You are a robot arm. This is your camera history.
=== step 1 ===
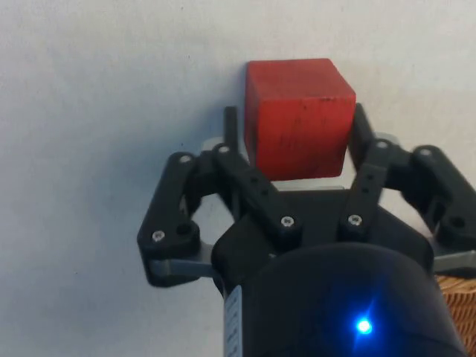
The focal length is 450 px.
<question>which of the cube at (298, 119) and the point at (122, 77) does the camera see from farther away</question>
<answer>point at (122, 77)</answer>
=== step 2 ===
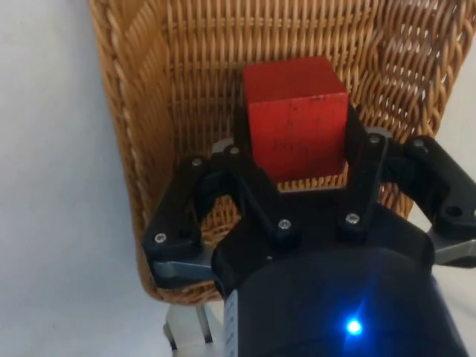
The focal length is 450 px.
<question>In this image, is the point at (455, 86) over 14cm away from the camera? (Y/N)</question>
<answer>Y</answer>
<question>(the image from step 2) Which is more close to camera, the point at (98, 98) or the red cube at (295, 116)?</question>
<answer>red cube at (295, 116)</answer>
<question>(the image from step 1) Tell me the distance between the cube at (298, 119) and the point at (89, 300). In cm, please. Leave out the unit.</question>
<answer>23.5</answer>
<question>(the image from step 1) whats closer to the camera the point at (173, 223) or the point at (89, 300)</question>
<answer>point at (173, 223)</answer>
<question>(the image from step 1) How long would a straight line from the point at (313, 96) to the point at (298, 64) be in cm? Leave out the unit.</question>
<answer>4.2</answer>
